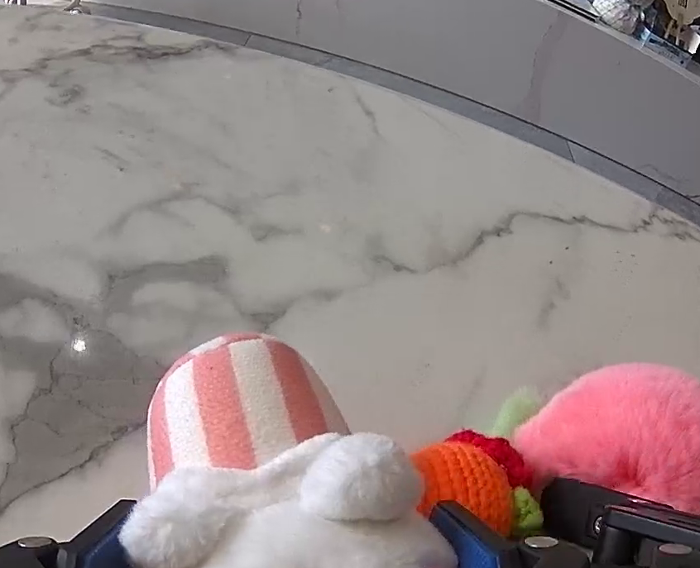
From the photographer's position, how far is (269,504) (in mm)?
110

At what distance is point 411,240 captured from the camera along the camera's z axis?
0.297 metres

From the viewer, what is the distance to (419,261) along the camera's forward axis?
28.7cm

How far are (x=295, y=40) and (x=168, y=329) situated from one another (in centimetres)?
127.7

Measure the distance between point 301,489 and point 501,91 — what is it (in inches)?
55.97

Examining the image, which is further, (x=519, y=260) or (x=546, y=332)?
(x=519, y=260)

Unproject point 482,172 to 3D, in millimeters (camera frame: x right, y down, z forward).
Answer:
(80, -69, 365)

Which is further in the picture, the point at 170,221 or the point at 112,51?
the point at 112,51

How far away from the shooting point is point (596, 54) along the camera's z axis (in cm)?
128.9

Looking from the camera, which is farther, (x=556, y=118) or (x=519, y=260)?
(x=556, y=118)

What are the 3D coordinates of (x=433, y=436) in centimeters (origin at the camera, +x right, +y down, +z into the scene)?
(3.1, 5.5, 22.1)

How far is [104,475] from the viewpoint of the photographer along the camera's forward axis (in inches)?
6.80

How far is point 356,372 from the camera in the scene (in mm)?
231

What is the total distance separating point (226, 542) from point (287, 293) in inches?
5.92

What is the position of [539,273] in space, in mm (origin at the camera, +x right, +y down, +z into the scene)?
(98, -7, 312)

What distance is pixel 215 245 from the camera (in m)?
0.255

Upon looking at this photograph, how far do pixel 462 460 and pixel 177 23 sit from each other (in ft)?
4.484

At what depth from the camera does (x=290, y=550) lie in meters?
0.103

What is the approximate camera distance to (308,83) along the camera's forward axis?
0.380 metres

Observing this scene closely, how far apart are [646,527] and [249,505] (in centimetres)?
8.7

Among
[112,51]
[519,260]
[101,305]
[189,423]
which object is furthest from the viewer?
[112,51]

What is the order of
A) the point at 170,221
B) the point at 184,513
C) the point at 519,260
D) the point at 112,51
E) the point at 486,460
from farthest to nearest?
1. the point at 112,51
2. the point at 519,260
3. the point at 170,221
4. the point at 486,460
5. the point at 184,513

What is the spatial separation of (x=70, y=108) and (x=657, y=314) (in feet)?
1.124
